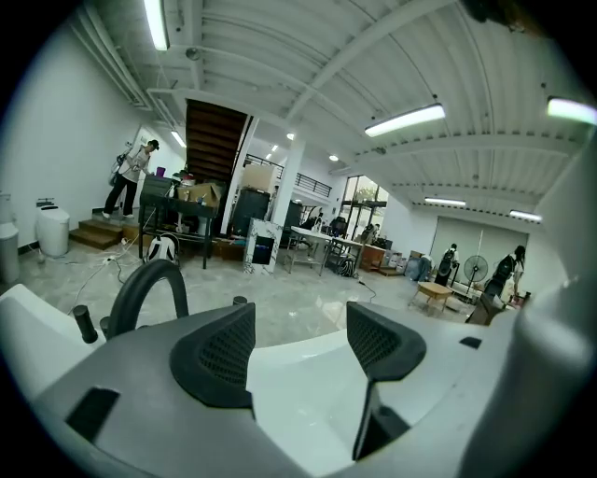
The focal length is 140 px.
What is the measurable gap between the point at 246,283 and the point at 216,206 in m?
1.37

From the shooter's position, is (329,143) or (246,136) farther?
(329,143)

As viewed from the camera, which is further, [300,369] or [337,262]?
[337,262]

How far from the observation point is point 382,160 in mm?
2924

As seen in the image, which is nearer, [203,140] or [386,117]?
[386,117]

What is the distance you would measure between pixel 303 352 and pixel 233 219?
8.520 feet

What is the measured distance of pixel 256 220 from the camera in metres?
1.96

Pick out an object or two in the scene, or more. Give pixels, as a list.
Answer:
- spout (145,290)

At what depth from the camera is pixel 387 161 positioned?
2.88 m

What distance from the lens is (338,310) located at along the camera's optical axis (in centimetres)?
166.0

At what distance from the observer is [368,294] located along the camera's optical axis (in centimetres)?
234.1

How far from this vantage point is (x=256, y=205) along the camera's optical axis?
256.9 centimetres

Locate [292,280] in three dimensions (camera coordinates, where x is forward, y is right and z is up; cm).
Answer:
(224.3, -16.3, -69.7)

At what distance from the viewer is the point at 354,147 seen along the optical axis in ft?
9.37

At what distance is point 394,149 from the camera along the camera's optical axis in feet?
7.33

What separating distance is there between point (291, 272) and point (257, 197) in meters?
1.55

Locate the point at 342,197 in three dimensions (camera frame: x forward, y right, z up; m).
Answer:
(5.676, 1.698, 1.711)

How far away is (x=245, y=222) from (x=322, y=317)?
6.711ft
